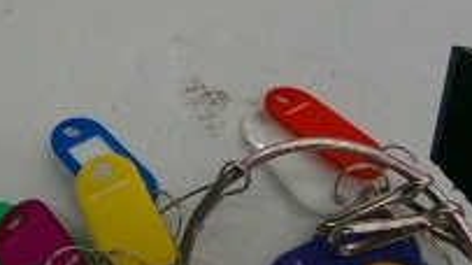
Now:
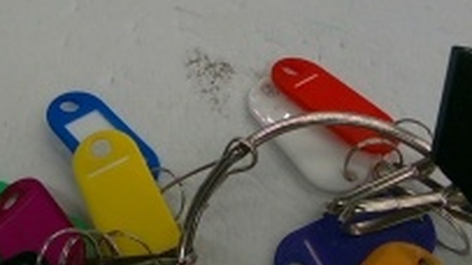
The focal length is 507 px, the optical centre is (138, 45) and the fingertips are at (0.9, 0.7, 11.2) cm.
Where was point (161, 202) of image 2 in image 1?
[159, 223]
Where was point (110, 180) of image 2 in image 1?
[111, 201]
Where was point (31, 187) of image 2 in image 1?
[35, 208]
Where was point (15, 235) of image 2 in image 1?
[19, 254]
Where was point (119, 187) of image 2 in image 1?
[120, 208]
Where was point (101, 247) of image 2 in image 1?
out of view
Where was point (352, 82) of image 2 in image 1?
[341, 110]
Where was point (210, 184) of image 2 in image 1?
[205, 206]
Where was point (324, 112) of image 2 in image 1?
[314, 138]
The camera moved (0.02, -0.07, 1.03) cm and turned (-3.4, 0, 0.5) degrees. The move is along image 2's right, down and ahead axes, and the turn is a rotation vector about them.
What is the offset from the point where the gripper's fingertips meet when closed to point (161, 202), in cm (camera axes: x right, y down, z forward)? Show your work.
Match in image 1: (159, 223)
Lens distortion: small
Corrected for the turn = (159, 223) rotated by (3.4, 0, -0.5) degrees = (160, 190)
Shift in y = 190 - 202 = -12 px
Pixels from centre = 190 - 45 = 145 px
Depth = (focal length · move down - pixels from centre · move ahead) / shift = (507 · (-0.07) - 145 · 1.03) / (-12) = (-35.49 - 149.35) / (-12) = -184.84 / (-12) = 15.4 cm
Right of the camera = (x - centre x) · depth / focal length = (161 - 138) · 15.4 / 507 = 0.7 cm
Down from the camera = (y - centre y) · depth / focal length = (202 - 45) · 15.4 / 507 = 4.8 cm
From the fingertips = (right, down, depth) - fingertips = (0.7, 4.8, 15.4) - (0.9, 0.7, 11.2) = (-0.2, 4.1, 4.2) cm
Between the fingers? no
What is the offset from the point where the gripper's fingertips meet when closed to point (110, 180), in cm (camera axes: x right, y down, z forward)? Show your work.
Match in image 1: (111, 201)
Lens distortion: small
Corrected for the turn = (111, 201) rotated by (3.4, 0, -0.5) degrees = (113, 169)
Shift in y = 169 - 180 = -11 px
Pixels from centre = 169 - 45 = 124 px
Depth = (focal length · move down - pixels from centre · move ahead) / shift = (507 · (-0.07) - 124 · 1.03) / (-11) = (-35.49 - 127.72) / (-11) = -163.21 / (-11) = 14.8 cm
Right of the camera = (x - centre x) · depth / focal length = (110 - 138) · 14.8 / 507 = -0.8 cm
Down from the camera = (y - centre y) · depth / focal length = (180 - 45) · 14.8 / 507 = 3.9 cm
From the fingertips = (right, down, depth) - fingertips = (-0.8, 3.9, 14.8) - (0.9, 0.7, 11.2) = (-1.7, 3.2, 3.6) cm
Between the fingers? no
